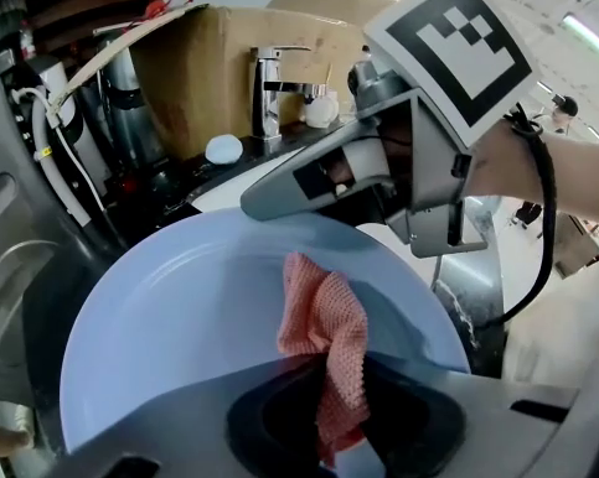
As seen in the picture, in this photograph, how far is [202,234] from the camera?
147mm

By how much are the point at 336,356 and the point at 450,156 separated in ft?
0.352

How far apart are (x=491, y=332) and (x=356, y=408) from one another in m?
0.150

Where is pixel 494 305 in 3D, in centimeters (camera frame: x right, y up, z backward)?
(19.3, -6.3, -11.8)

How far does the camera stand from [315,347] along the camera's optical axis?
95 millimetres

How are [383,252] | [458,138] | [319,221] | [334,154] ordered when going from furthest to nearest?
[319,221] > [383,252] > [334,154] > [458,138]

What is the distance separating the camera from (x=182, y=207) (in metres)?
0.218

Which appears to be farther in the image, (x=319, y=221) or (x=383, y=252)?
(x=319, y=221)

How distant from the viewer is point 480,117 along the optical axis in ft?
0.161

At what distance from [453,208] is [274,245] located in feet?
0.454

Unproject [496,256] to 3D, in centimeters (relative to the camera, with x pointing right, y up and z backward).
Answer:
(25.5, -1.6, -16.3)

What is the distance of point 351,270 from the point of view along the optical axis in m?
0.135

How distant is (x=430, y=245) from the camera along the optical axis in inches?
4.38

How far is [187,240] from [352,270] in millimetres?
130

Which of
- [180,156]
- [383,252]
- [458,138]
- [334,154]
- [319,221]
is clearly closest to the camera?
[458,138]

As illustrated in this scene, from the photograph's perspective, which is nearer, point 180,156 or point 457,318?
point 457,318

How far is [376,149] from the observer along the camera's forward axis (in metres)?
0.090

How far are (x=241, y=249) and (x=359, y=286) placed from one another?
0.096 meters

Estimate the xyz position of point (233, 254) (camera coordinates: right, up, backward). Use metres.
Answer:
(-0.052, -0.012, -0.150)

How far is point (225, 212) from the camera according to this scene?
0.151m

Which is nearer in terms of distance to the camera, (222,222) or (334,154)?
(334,154)

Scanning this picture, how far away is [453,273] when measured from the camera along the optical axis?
0.491 ft

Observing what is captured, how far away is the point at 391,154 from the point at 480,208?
0.303 meters
